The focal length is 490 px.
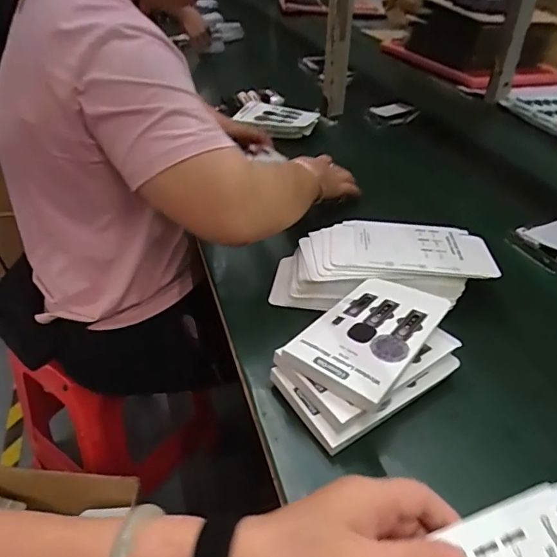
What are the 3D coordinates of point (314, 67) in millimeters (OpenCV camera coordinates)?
(119, -694, 1608)

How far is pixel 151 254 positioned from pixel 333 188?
0.293 metres

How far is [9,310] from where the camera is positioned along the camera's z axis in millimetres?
750

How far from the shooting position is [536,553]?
27.8 cm

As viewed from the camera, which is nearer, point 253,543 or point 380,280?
point 253,543

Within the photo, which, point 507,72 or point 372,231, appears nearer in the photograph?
point 372,231

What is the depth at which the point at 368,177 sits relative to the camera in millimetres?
1110

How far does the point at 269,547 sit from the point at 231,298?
43.0cm

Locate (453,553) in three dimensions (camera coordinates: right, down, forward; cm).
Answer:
(9.7, 15.2, 27.1)

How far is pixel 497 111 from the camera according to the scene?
1.268 meters

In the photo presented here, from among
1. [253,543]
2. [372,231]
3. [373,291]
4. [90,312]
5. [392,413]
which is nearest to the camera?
[253,543]

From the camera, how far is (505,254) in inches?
29.24

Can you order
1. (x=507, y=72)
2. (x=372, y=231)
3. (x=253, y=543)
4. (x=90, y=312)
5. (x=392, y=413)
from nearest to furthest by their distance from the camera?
(x=253, y=543)
(x=392, y=413)
(x=372, y=231)
(x=90, y=312)
(x=507, y=72)

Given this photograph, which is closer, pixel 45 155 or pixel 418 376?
pixel 418 376

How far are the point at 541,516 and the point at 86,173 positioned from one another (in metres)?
0.570

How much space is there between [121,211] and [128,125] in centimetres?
16.1

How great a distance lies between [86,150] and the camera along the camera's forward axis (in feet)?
1.868

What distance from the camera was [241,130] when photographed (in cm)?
93.8

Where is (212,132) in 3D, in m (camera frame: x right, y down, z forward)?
(-0.073, -0.161, 0.540)

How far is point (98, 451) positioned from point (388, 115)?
1.027 m

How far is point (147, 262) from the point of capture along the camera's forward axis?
0.736 m

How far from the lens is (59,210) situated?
2.165ft

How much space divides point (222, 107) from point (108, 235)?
2.060 ft
